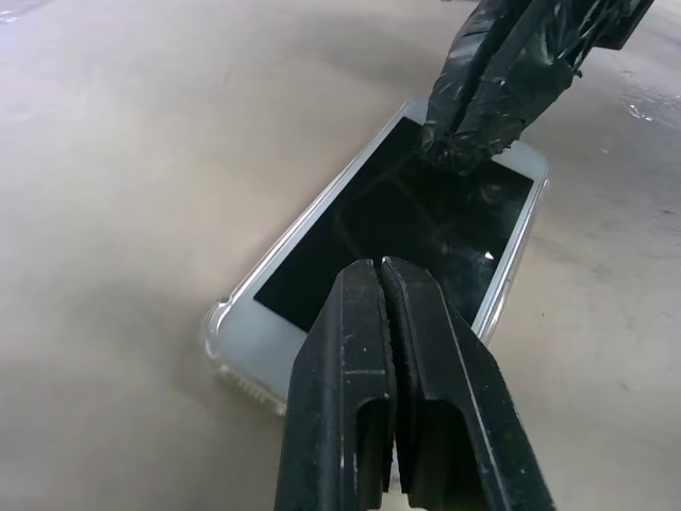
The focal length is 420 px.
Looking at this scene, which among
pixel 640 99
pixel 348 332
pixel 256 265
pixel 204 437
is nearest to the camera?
pixel 348 332

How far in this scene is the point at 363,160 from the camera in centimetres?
14.2

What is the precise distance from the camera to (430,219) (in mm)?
133

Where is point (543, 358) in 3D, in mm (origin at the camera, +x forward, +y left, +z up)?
(117, -56, -28)

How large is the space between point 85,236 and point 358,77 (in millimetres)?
123

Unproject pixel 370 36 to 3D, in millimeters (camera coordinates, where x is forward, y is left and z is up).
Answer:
(201, -14, 106)

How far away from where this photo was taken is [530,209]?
0.467 ft

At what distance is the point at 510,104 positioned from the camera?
0.374 ft

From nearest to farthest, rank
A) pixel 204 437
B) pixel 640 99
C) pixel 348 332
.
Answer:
1. pixel 348 332
2. pixel 204 437
3. pixel 640 99

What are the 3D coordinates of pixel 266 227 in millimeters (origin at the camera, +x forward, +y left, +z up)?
(123, 22, 9)

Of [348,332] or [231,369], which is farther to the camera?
[231,369]

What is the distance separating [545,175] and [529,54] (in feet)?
0.189

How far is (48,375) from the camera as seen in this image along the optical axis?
0.302 ft

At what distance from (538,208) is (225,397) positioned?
0.120 m

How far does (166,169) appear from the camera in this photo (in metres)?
0.131

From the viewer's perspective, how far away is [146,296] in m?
0.106

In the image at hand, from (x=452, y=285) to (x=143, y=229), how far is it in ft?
0.294

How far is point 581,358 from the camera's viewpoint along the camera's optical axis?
0.119 meters

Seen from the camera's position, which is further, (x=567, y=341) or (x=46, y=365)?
(x=567, y=341)

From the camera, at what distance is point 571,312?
128 millimetres

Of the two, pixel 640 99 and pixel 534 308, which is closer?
pixel 534 308

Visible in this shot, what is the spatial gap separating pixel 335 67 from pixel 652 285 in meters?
0.147

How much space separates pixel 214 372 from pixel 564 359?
0.311 ft
